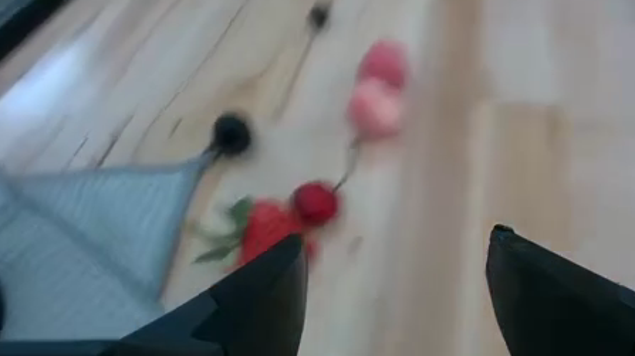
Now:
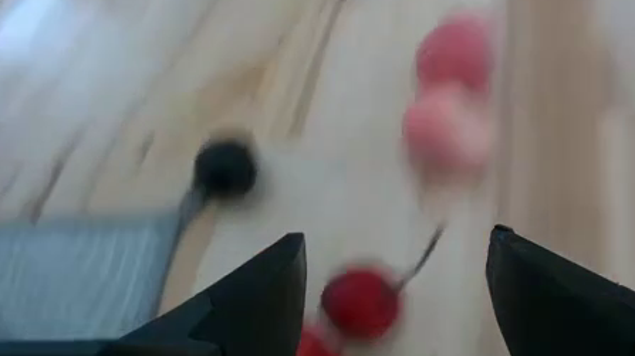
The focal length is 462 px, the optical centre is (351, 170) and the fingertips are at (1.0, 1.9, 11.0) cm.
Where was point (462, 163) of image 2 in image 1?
[384, 130]
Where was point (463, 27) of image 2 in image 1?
[390, 47]
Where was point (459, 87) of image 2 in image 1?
[383, 82]
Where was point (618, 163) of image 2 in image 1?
[484, 132]
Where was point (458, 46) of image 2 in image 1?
[384, 58]
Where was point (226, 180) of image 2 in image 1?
[232, 138]
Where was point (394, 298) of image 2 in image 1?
[333, 197]
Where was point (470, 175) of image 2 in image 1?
[389, 137]
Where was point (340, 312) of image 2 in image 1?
[302, 205]
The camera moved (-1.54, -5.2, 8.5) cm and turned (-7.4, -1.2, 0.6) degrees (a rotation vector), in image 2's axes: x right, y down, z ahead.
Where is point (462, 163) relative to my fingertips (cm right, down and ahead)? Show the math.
Match in image 1: (384, 130)
Lens distortion: small
With the camera's turn undone = (384, 130) rotated by (7.4, 1.2, -0.6) degrees = (394, 68)
Parallax in y = 68 - 163 = -95 px
Pixels from centre = 68 - 170 = -102 px
Depth = (focal length × move down - pixels from centre × move ahead) / parallax = (462 × (-5.2) - (-102) × 8.5) / (-95) = (-2402.4 - (-867)) / (-95) = -1535.4 / (-95) = 16.2 cm
Right of the camera = (x - centre x) × depth / focal length = (462 - 351) × 16.2 / 462 = 3.9 cm
Down from the camera = (y - centre y) × depth / focal length = (163 - 170) × 16.2 / 462 = -0.2 cm
Offset = (right, down, depth) - fingertips = (3.9, -0.2, 16.2) - (1.0, 1.9, 11.0) = (2.9, -2.1, 5.2) cm
Would the fingertips close on that exact spot? no
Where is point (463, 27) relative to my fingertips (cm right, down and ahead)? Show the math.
Match in image 1: (390, 47)
Lens distortion: small
With the camera's turn undone = (390, 47) rotated by (7.4, 1.2, -0.6) degrees = (400, -20)
Parallax in x = 400 - 463 = -63 px
Pixels from centre = 400 - 351 = 49 px
Depth = (focal length × move right - pixels from centre × move ahead) / parallax = (462 × (-1.54) - 49 × 8.5) / (-63) = (-711.48 - 416.5) / (-63) = -1127.98 / (-63) = 17.9 cm
Right of the camera = (x - centre x) × depth / focal length = (463 - 351) × 17.9 / 462 = 4.3 cm
Down from the camera = (y - centre y) × depth / focal length = (27 - 170) × 17.9 / 462 = -5.5 cm
Offset = (right, down, depth) - fingertips = (4.3, -5.5, 17.9) - (1.0, 1.9, 11.0) = (3.3, -7.4, 6.9) cm
Would the fingertips close on that exact spot? no
